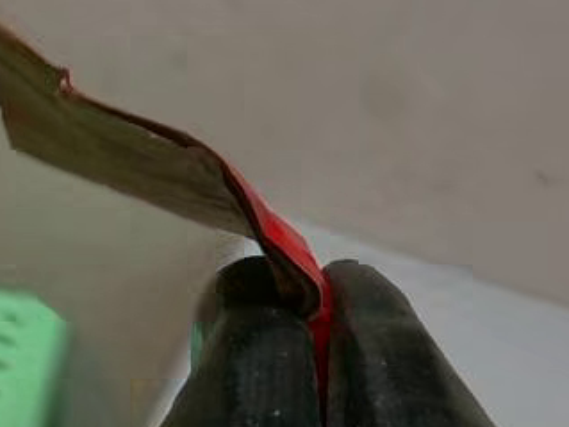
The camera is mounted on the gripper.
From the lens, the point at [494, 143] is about 31.4 inches away.
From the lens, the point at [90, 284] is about 31.2 inches away.
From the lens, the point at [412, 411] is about 2.6 inches away.
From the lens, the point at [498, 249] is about 32.2 inches away.
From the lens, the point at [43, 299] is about 31.5 inches away.
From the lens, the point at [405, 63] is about 30.5 inches away.
